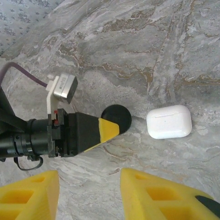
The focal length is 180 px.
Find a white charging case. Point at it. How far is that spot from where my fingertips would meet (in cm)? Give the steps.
Where the fingertips would meet: pixel (89, 178), depth ≈ 9.4 cm
White charging case: pixel (168, 121), depth ≈ 24.4 cm
Ahead = object depth - fingertip depth = 24.4 - 9.4 = 15.0 cm
Right of the fingertips ≈ 11.0 cm
Down from the fingertips ≈ -1.9 cm
Distance = sqrt(ahead^2 + right^2 + down^2) = sqrt(15.0^2 + 11.0^2 + (-1.9)^2) = 18.7 cm
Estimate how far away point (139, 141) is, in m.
0.289
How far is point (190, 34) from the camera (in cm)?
27.2
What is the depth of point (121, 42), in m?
0.360
